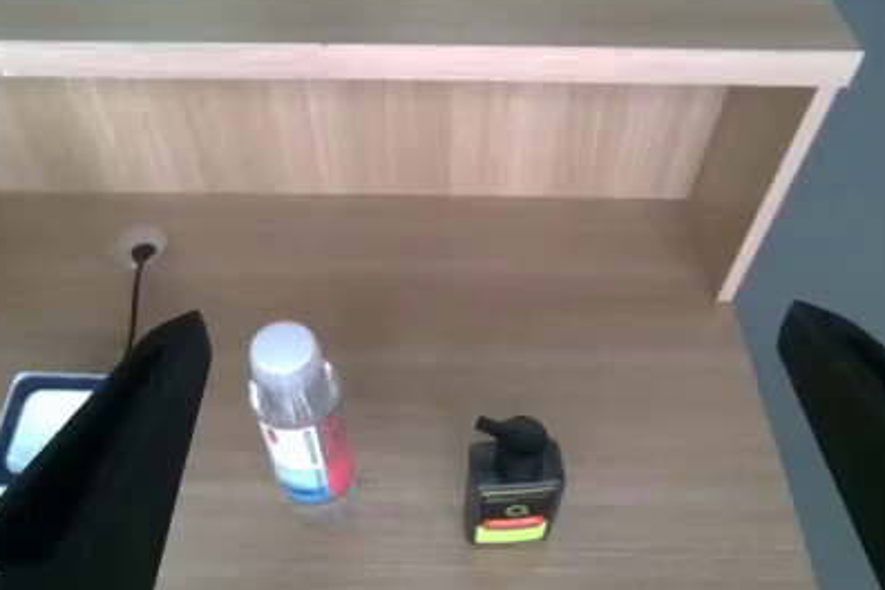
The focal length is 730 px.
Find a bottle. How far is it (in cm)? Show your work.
Location: (293, 389)
Endpoints: (264, 436), (341, 411)
Size in pixels = √((341 − 264)² + (436 − 411)²) = 81 px
Actual size ≈ 5.0 cm
Depth = focal length × actual size ÷ size in pixels = 730 × 5.0 ÷ 81 = 45.1 cm
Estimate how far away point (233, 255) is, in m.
0.706
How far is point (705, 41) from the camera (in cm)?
48.5
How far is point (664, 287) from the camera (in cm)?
70.3
